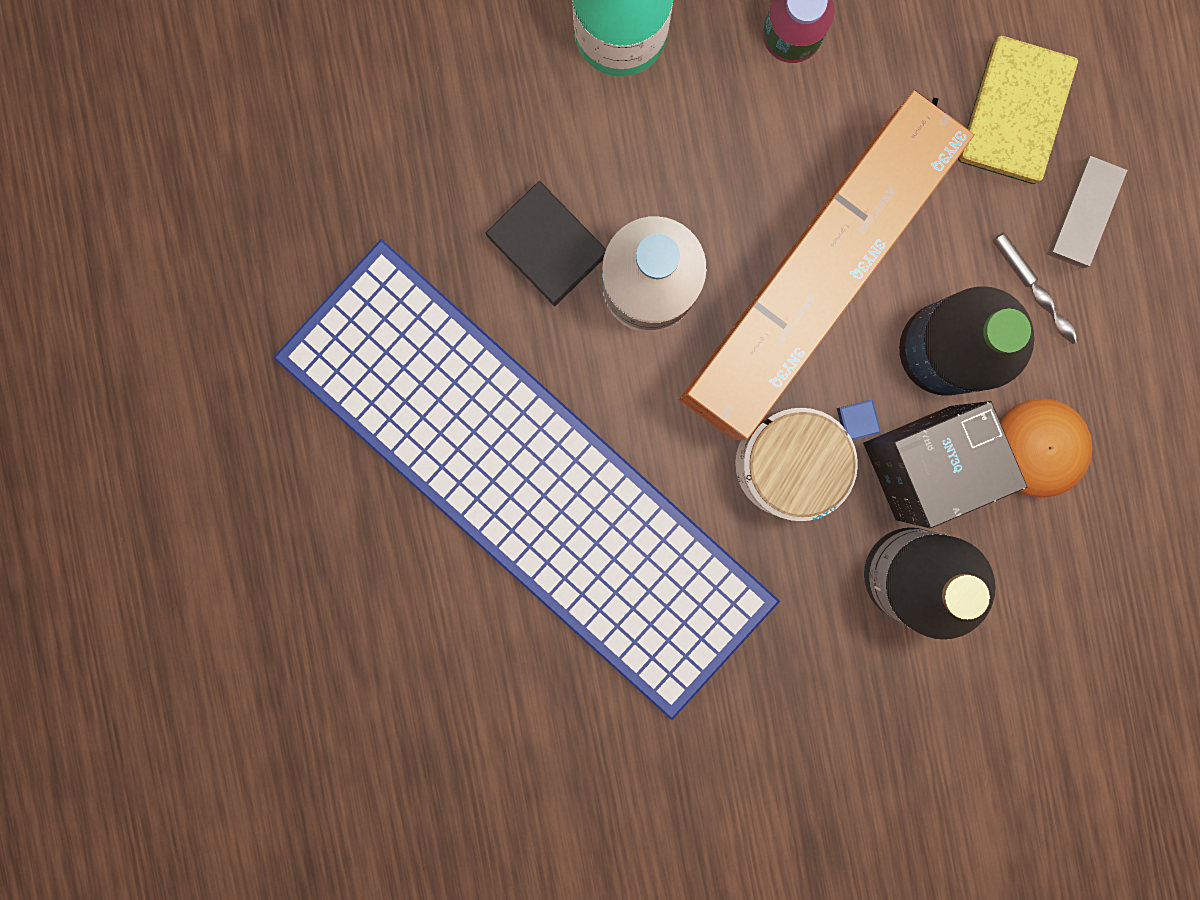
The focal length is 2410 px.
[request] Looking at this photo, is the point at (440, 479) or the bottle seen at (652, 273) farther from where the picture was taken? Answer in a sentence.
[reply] Of the point at (440, 479) and the bottle seen at (652, 273), the camera is farther from the point at (440, 479).
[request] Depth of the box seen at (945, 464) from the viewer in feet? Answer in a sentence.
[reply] The box seen at (945, 464) sits 5.7 ft from the camera.
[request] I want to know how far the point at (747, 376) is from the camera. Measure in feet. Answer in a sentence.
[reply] The point at (747, 376) sits 5.8 ft from the camera.
